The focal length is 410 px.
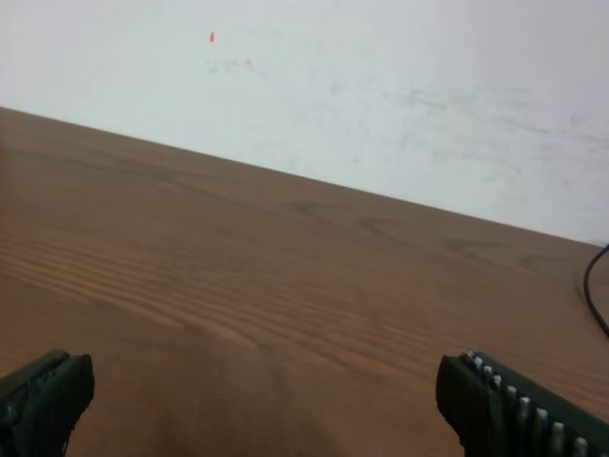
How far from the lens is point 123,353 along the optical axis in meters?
0.289

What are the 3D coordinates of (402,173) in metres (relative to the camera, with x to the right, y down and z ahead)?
(0.140, -0.080, 0.610)

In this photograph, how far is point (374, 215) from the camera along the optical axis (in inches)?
22.33

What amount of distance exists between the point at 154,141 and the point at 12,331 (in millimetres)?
402

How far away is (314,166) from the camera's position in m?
0.618

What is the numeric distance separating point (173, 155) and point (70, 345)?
37.1 cm

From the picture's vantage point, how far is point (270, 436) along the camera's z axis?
0.263 meters

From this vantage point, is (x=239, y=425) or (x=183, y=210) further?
(x=183, y=210)

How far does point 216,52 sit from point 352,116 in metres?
0.205

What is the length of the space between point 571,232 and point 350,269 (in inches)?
15.23

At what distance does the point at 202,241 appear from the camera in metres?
0.428

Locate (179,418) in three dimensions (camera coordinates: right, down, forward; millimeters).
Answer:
(-81, 122, 258)

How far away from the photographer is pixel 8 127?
1.841ft

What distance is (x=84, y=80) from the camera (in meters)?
0.586

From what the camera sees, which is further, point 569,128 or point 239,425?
point 569,128

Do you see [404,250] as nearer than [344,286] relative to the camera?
No

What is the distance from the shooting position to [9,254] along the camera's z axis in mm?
345
